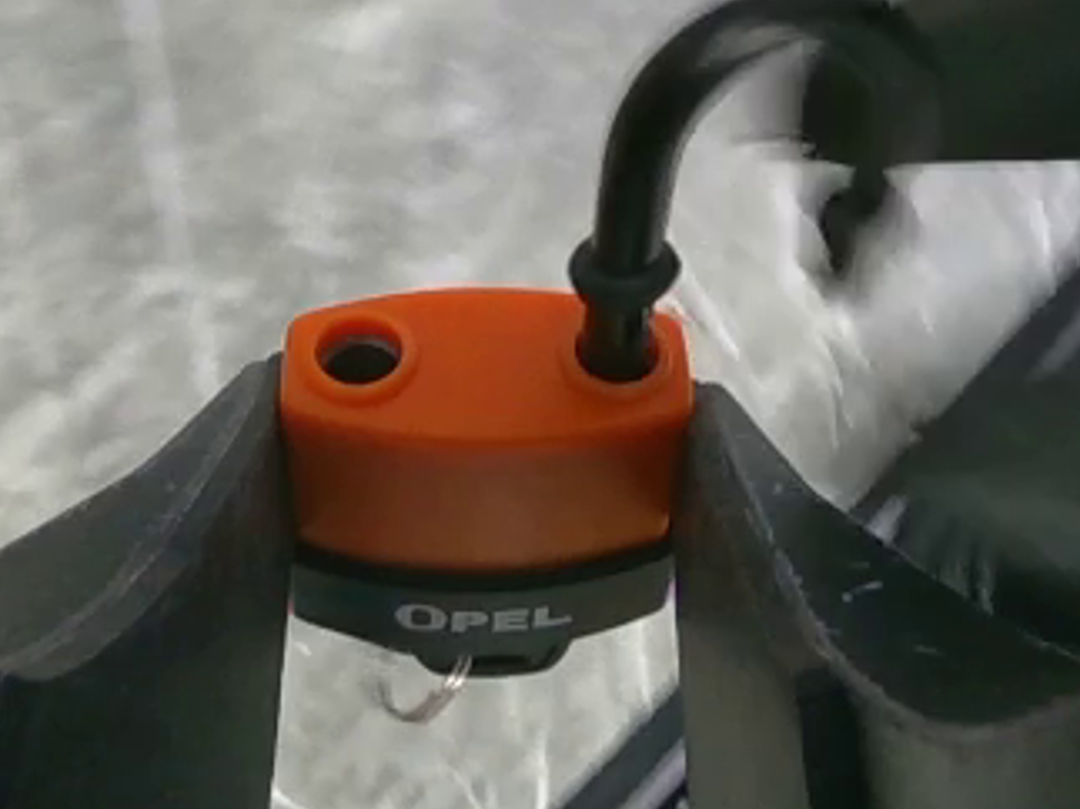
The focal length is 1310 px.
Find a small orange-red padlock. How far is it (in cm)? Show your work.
Location: (486, 416)
Endpoints: (486, 289), (486, 676)
Size in pixels = 676 − 289 = 387 px
Physical size ≈ 4.1 cm
Distance = focal length × physical size ÷ size in pixels = 1310 × 4.1 ÷ 387 = 13.9 cm
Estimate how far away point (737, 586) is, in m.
0.099
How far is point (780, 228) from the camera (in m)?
0.473
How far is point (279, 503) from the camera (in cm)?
12.3
